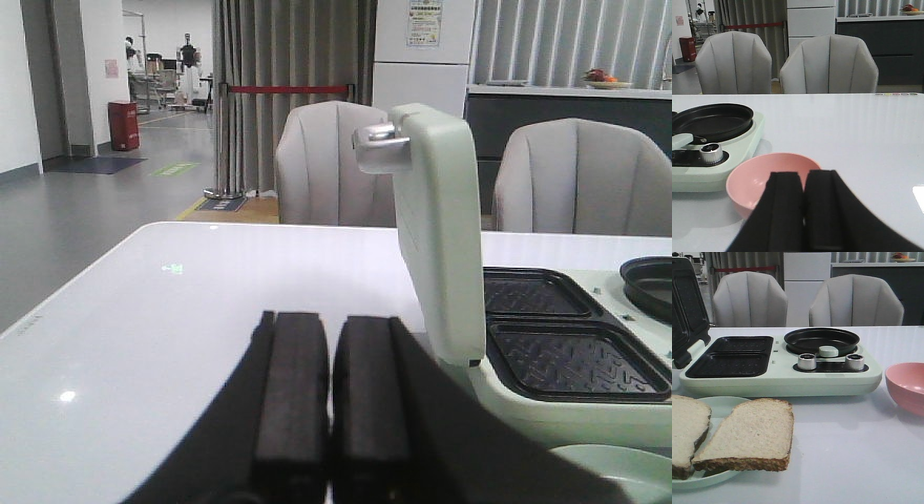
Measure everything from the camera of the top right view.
1. camera to the pink bowl at 757,178 distance pls
(in centimetres)
Approximately 39.4 cm.
2. depth of point 802,162
(in centimetres)
Approximately 39.9 cm.
3. Please compare point 735,93 and point 745,164 and say which is nearer to the camera.
Point 745,164.
4. From this vantage point, how far off is point 760,152 in centimetres?
Approximately 53.3 cm.
5. Need depth of point 676,123 from the camera. (in centimetres)
Approximately 51.3 cm.
6. Does point 758,205 lie beyond 4 cm of the camera? Return a boolean.
True
